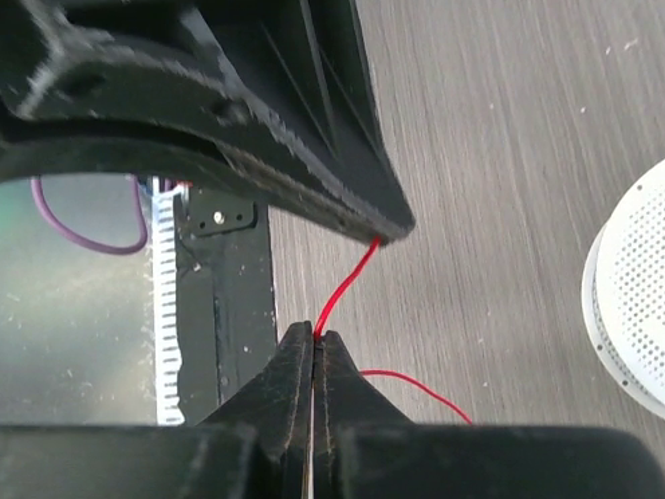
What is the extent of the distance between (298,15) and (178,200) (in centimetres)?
42.2

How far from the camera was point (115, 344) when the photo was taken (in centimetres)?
51.8

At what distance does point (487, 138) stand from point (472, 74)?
0.064 meters

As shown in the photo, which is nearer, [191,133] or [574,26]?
[191,133]

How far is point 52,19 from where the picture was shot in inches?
3.19

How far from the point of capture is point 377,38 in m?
0.515

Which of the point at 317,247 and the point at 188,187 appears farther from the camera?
the point at 188,187

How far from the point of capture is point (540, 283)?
0.417 m

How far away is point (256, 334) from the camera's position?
18.78 inches

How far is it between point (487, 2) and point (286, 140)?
44.0 centimetres

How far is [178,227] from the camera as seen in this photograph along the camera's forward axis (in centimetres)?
52.7

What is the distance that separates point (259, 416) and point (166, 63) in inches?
2.55

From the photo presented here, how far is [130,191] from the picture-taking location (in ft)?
1.831

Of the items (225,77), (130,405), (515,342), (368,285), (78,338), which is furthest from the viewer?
(78,338)

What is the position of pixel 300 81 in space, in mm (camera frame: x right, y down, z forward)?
(-9, -45, 144)

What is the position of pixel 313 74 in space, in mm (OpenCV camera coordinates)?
(-5, -46, 142)

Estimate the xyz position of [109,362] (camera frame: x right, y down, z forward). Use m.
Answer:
(-0.224, 0.113, 0.515)

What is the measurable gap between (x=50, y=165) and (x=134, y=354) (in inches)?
17.12

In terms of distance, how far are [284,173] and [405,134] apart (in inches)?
14.31

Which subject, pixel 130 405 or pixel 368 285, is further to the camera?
pixel 130 405

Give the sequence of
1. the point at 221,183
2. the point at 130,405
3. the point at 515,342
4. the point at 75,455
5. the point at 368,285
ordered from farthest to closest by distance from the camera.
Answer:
the point at 130,405, the point at 368,285, the point at 515,342, the point at 221,183, the point at 75,455

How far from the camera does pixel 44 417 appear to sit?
52.2 cm

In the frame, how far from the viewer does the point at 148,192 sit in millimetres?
553
